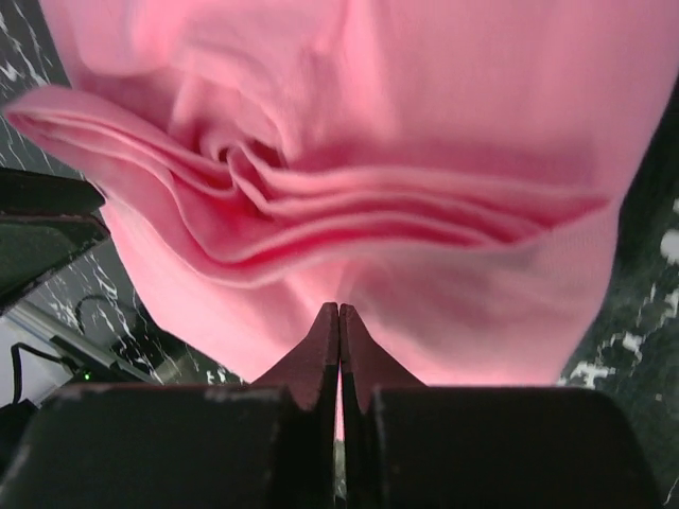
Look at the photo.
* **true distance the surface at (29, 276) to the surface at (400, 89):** 161 millimeters.
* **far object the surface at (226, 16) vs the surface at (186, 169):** The surface at (186, 169).
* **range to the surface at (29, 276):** 166 millimeters.
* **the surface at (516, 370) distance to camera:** 136 millimeters.
